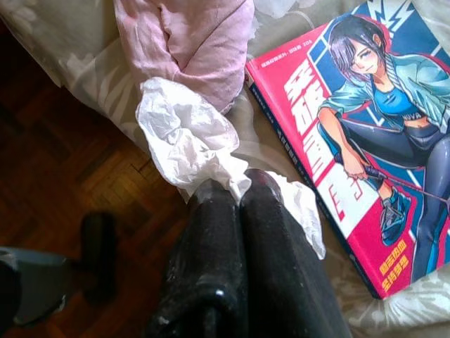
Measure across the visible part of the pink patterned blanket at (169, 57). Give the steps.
Actual size ≈ 8.9 cm
Opposite edges: (126, 57), (246, 57)
Apparent size = 246 - 126 = 120 px
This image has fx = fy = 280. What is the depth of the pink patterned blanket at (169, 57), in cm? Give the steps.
Depth = focal length * actual size / apparent size = 280 * 8.9 / 120 = 20.8 cm
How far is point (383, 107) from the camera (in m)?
0.21
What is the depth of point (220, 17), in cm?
17.8
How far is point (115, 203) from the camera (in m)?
0.74
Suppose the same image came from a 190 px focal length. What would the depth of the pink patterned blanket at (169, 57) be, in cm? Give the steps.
Depth = focal length * actual size / apparent size = 190 * 8.9 / 120 = 14.1 cm
